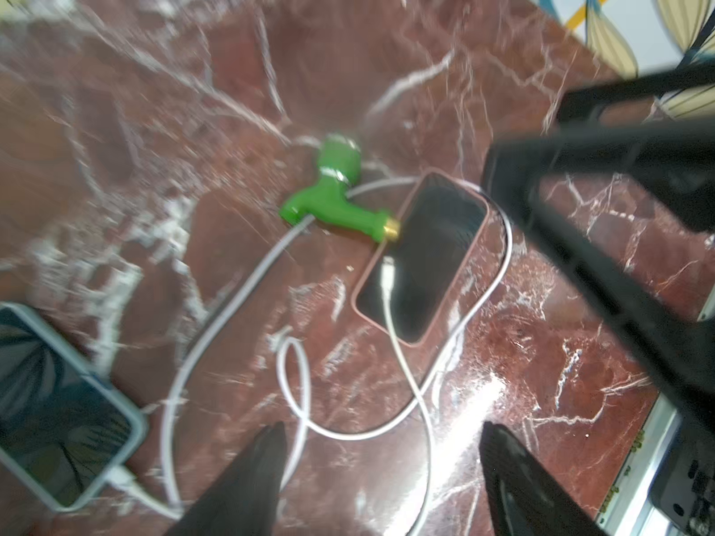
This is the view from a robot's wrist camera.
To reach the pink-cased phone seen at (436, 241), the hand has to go right.
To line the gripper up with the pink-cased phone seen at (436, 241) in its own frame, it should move 0.05 metres to the right and 0.02 metres down.
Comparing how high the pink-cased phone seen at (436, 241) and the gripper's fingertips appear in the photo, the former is higher.
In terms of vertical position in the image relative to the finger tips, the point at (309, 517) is further down.
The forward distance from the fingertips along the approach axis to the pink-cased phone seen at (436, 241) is 0.20 metres.
